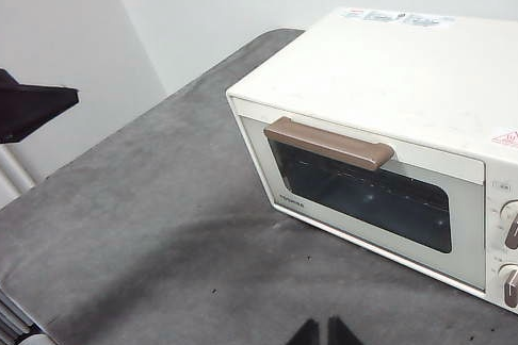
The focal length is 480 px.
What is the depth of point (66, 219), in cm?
76.1
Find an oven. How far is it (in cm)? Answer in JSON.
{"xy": [451, 83], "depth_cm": 42.8}
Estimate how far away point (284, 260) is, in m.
0.60
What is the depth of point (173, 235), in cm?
67.9
